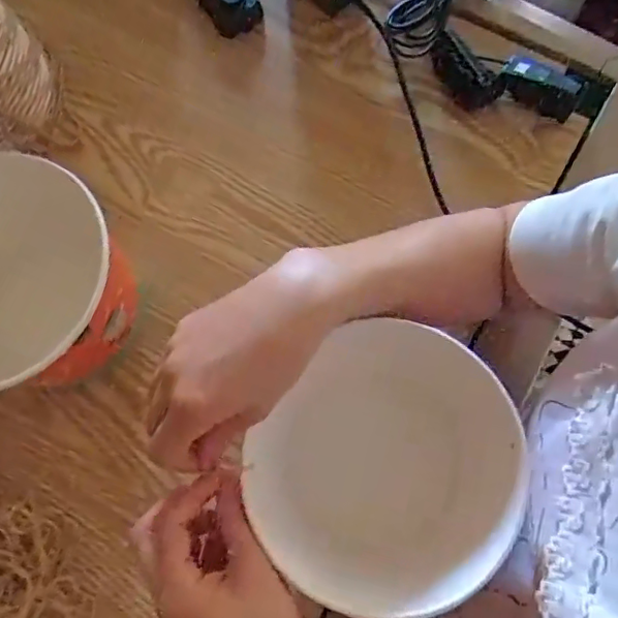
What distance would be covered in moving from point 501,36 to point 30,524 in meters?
0.591

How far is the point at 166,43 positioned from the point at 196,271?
254 millimetres

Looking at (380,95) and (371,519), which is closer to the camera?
(371,519)

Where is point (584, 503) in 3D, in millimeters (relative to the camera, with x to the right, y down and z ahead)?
(153, 107, 328)

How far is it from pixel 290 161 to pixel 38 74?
10.21 inches

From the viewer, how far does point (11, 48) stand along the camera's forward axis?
1.649 ft

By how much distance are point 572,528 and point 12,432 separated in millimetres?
420

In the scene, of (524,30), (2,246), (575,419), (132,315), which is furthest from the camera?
(524,30)

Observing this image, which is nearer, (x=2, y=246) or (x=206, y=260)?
(x=2, y=246)

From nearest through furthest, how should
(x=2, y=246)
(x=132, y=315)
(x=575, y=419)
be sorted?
1. (x=575, y=419)
2. (x=2, y=246)
3. (x=132, y=315)

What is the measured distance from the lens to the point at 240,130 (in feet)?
1.820

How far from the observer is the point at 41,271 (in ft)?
1.544

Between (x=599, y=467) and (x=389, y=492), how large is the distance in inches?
7.61

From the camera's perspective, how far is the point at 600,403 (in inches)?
13.28

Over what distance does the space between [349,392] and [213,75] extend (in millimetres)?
343

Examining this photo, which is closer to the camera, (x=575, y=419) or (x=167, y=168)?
(x=575, y=419)

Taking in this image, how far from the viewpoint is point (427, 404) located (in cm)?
48.5

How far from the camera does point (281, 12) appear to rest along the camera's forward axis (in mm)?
580

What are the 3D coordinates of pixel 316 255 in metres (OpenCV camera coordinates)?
(0.005, -0.031, 0.335)

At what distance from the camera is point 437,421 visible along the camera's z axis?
0.482 meters

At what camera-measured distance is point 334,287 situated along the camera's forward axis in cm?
32.5

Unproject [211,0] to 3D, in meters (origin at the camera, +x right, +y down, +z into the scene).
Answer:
(-0.102, -0.322, 0.584)

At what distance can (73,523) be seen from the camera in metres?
0.464
